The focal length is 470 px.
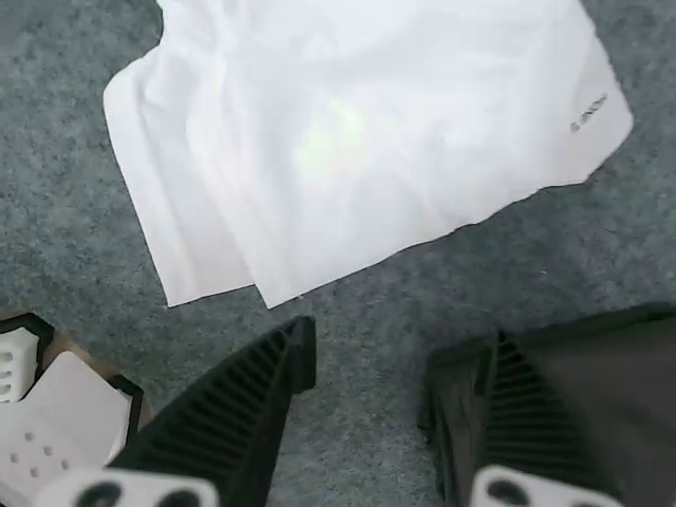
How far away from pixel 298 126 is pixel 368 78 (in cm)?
3.9

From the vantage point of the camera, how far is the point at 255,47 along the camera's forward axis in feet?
0.686

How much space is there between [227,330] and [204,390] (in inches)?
6.13

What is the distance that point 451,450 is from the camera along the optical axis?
26.5 centimetres

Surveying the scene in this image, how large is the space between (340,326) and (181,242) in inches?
3.71

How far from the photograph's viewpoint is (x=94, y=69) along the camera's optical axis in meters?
0.203

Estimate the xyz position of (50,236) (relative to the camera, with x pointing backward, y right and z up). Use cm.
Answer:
(-22.3, -13.9, 0.8)

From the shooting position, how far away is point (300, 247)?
0.242 meters

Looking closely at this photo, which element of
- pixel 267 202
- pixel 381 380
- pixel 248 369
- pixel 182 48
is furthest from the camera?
pixel 381 380

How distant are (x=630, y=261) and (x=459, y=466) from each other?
0.494 ft

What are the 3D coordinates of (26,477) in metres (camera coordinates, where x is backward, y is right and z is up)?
(-0.161, -0.109, -0.076)

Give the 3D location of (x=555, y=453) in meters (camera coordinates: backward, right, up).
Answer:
(-0.082, 0.036, -0.034)

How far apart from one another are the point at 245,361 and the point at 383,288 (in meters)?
0.155

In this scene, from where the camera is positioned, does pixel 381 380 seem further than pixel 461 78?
Yes

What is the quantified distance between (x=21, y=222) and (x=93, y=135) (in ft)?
0.175

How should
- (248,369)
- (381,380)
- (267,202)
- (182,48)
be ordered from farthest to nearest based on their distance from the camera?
(381,380), (267,202), (182,48), (248,369)

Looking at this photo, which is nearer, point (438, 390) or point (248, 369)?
point (248, 369)

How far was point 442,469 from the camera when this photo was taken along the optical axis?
0.279 meters

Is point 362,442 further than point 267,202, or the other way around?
point 362,442

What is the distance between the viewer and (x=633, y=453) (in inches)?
11.87

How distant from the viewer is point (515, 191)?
9.20 inches

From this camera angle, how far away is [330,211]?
238 millimetres

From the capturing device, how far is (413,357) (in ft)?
0.899
